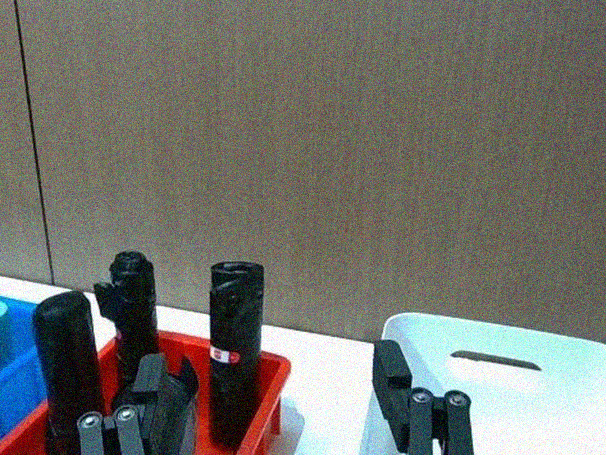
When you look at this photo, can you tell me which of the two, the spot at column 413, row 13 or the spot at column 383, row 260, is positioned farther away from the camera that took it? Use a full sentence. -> In this photo, of the spot at column 413, row 13 and the spot at column 383, row 260, the more distant one is the spot at column 383, row 260.
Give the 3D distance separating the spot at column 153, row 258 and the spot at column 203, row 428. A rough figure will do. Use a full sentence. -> From the spot at column 153, row 258 to the spot at column 203, row 428 it is 27cm.
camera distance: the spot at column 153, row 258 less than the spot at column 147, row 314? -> no
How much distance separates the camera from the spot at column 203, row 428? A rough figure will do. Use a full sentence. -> In this image, the depth of the spot at column 203, row 428 is roughly 47cm.
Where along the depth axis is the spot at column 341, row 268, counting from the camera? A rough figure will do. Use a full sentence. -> Measured from the camera, the spot at column 341, row 268 is 61cm away.
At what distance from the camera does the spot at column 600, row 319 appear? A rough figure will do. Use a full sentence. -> Relative to the camera, the spot at column 600, row 319 sits at a depth of 55cm.
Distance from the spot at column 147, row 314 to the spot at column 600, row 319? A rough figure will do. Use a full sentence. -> The estimated distance from the spot at column 147, row 314 to the spot at column 600, row 319 is 46cm.
